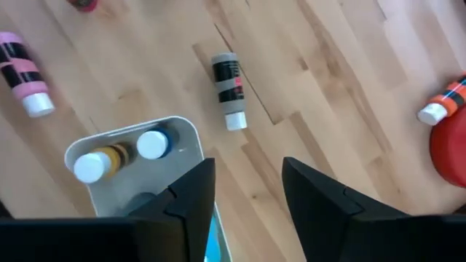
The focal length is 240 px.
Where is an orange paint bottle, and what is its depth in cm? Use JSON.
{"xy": [444, 105], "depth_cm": 34.1}
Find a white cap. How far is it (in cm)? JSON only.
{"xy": [38, 104], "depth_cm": 28.2}
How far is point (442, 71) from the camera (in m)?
0.369
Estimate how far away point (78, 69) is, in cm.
31.0
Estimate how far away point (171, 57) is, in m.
0.323
